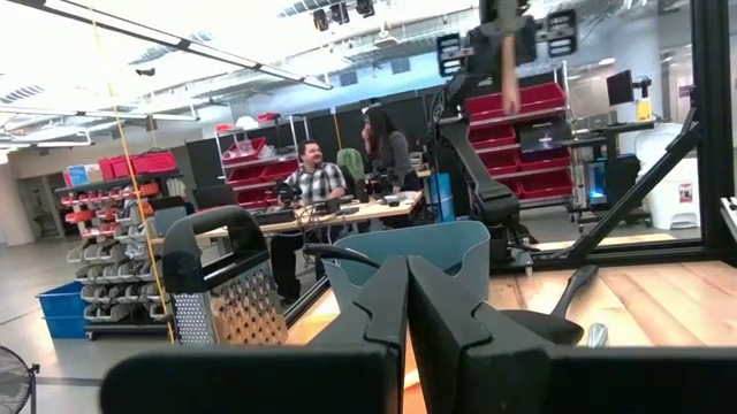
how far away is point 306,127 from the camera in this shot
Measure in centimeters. 483.3
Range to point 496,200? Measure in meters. 0.725
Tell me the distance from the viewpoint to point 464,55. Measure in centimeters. 53.4
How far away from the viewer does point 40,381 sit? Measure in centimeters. 241.3
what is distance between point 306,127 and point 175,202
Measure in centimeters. 248.2
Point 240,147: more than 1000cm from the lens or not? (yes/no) no
